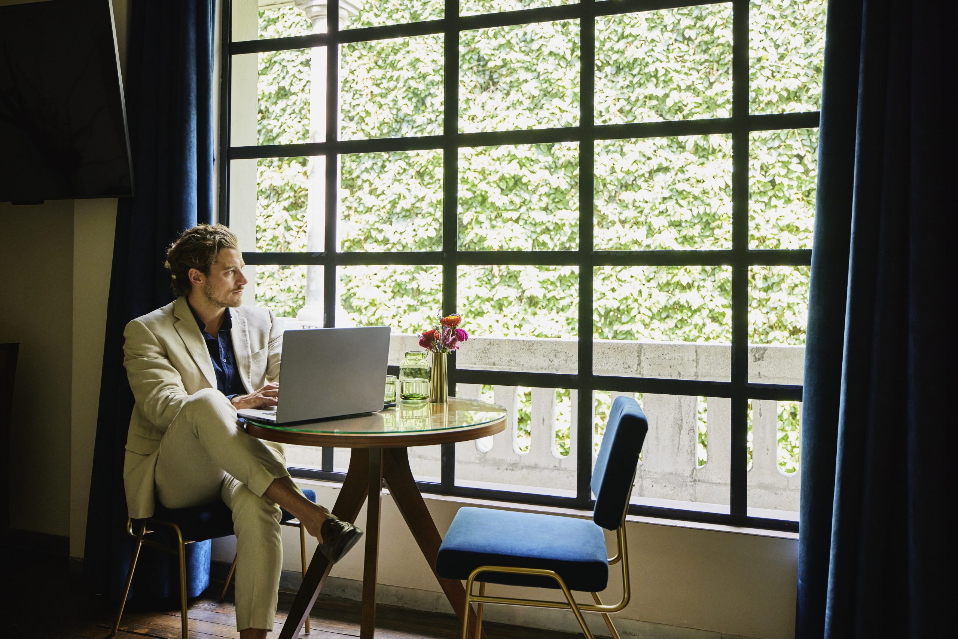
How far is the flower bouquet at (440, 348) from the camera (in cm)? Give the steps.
Edges: (458, 314), (430, 400)
Real span ≈ 28.7 cm
Apparent span = √((458 − 430)² + (400 − 314)²) = 90 px
Focal length ≈ 630 px
Distance = focal length × real span ÷ apparent span = 630 × 28.7 ÷ 90 = 200.9 cm
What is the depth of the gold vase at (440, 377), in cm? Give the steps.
Edges: (439, 352), (438, 403)
Real span ≈ 16.2 cm
Apparent span = √((439 − 438)² + (403 − 352)²) = 51 px
Distance = focal length × real span ÷ apparent span = 630 × 16.2 ÷ 51 = 200.1 cm
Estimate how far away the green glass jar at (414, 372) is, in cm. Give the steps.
Edges: (414, 351), (414, 400)
Real span ≈ 15.4 cm
Apparent span = 400 − 351 = 49 px
Distance = focal length × real span ÷ apparent span = 630 × 15.4 ÷ 49 = 198.0 cm
